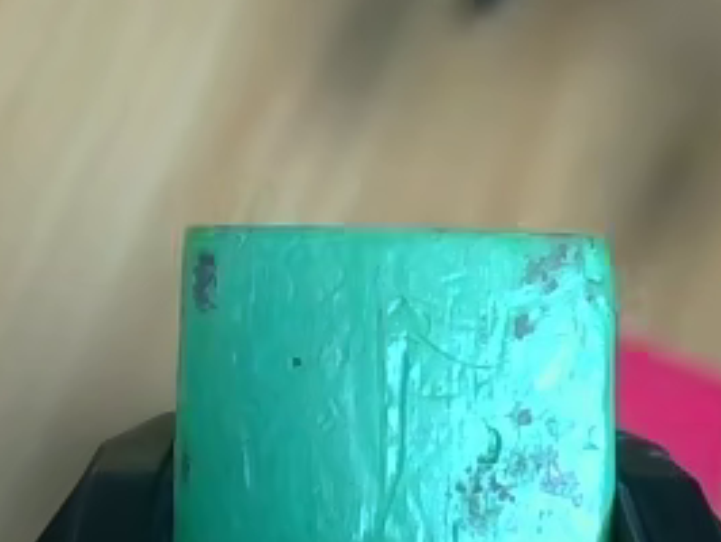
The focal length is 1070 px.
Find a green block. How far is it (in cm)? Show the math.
Pixel: (394, 429)
Opposite edges: (176, 445), (612, 456)
Size in pixels = √((612 − 176)² + (456 − 445)²) = 436 px
True size ≈ 3.8 cm
Depth = focal length × true size ÷ size in pixels = 1070 × 3.8 ÷ 436 = 9.3 cm
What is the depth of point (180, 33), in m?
0.259
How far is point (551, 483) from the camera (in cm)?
9.1
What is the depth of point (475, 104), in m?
0.261
